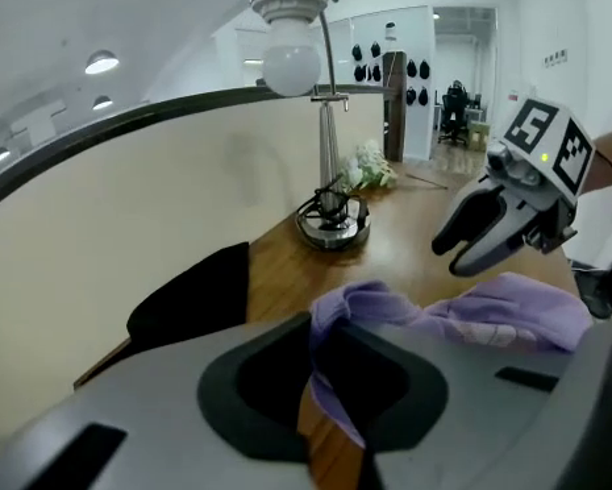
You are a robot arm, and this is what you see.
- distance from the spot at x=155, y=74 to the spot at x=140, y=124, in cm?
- 459.9 centimeters
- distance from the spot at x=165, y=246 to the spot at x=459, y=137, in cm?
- 504.1 centimeters
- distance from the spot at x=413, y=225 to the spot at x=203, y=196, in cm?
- 39.2 centimeters
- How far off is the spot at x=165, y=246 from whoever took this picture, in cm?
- 25.7 centimeters
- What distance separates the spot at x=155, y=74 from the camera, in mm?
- 2404 millimeters
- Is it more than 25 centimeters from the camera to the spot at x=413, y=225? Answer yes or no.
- yes
